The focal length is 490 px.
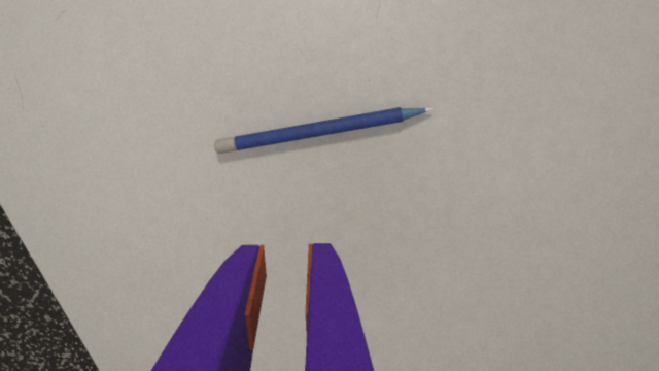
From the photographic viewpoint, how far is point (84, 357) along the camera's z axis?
1269 mm

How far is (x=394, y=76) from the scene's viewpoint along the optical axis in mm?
271

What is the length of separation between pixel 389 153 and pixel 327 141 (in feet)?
0.122

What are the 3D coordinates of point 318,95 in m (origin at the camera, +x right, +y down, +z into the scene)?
(-0.006, -0.051, 0.277)

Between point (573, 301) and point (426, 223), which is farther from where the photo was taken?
point (573, 301)

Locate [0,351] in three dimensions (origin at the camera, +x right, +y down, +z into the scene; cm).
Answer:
(-85.6, 43.3, 127.2)

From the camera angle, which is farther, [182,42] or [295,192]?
[295,192]

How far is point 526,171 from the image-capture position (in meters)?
0.292

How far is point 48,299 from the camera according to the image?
119.2 centimetres

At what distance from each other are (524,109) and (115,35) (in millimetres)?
230

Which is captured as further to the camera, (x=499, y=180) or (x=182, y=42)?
(x=499, y=180)

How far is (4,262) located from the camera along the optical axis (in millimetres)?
1150

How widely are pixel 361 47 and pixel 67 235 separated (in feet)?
0.744

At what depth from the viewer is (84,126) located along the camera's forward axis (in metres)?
0.290

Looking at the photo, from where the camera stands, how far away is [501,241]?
0.313m

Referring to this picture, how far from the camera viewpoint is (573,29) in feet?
0.843

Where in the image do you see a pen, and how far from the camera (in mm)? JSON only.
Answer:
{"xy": [316, 129], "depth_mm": 277}

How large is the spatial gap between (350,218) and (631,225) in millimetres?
175
